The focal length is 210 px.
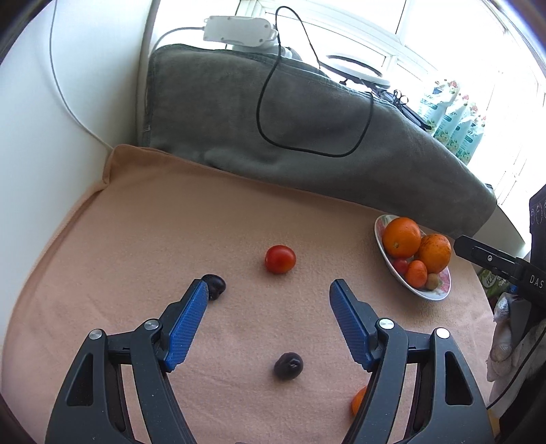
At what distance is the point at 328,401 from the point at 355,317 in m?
0.123

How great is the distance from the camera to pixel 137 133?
0.277 meters

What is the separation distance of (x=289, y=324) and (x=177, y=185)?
9.19 inches

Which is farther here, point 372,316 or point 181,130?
point 181,130

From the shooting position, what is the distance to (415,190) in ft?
1.035

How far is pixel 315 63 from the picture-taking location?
49.3 centimetres

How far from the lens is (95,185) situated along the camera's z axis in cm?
21.8

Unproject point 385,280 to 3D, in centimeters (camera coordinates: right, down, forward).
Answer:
(16.4, 7.5, 25.6)

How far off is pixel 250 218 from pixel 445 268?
34.8cm

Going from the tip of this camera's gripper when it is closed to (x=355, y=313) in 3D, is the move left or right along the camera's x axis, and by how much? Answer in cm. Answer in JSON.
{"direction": "right", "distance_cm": 3.8}

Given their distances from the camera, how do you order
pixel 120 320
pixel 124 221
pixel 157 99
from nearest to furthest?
1. pixel 120 320
2. pixel 124 221
3. pixel 157 99

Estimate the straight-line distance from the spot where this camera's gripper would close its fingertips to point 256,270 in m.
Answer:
0.091

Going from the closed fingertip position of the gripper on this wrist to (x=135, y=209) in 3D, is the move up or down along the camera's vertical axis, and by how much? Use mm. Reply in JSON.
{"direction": "up", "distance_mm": 57}

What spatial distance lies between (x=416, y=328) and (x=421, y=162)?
0.261m

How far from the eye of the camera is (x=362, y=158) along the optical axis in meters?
0.279

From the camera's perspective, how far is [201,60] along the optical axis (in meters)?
0.212

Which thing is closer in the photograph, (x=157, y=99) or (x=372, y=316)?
(x=372, y=316)

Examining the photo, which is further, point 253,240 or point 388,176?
point 388,176

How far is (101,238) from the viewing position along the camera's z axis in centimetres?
18.2

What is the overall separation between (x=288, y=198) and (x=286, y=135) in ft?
0.319

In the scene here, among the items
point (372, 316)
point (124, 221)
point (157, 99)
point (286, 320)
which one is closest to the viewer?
point (372, 316)

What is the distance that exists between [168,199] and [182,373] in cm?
20.9

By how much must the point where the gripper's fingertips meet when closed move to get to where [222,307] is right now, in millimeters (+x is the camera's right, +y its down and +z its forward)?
(-43, 39, 49)

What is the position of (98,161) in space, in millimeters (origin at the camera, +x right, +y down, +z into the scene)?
(-240, -92, 211)

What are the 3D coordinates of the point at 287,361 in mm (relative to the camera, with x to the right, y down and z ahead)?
(14, 105, 140)

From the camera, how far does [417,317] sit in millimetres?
216

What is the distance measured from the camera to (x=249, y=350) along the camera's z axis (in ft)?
0.509
